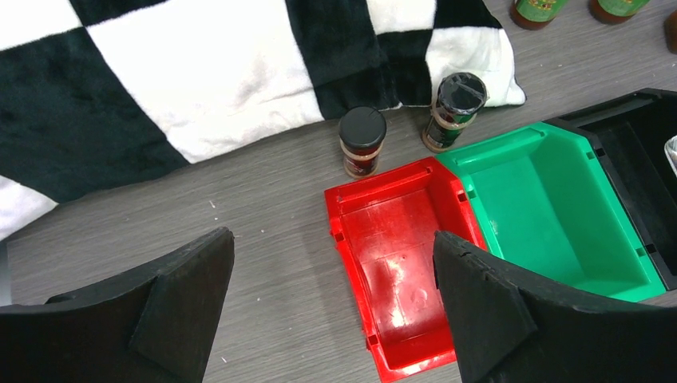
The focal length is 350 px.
- From the tips of the fingers, how far forward along the approach axis is the red tray near <389, 209>? Tell me briefly.
- 14.8cm from the fingertips.
- What's the along-axis gap between the gripper tips and the green tray near <556, 227>? Tell me briefly.
- 12.4cm in the pointing direction.
- Q: lateral offset of the red tray near <389, 209> from the end effector's fingertips. Tell me briefly.
- Maybe 5.8cm to the right.
- I need to know which of the black tray near <626, 125> and the dark bottle near <461, 91> is closer to the gripper fingertips. Tell me briefly.
- closer: the dark bottle
- Sideways move to line up with the green tray near <556, 227>, please. Tell me briefly.
- 23.4cm to the right.
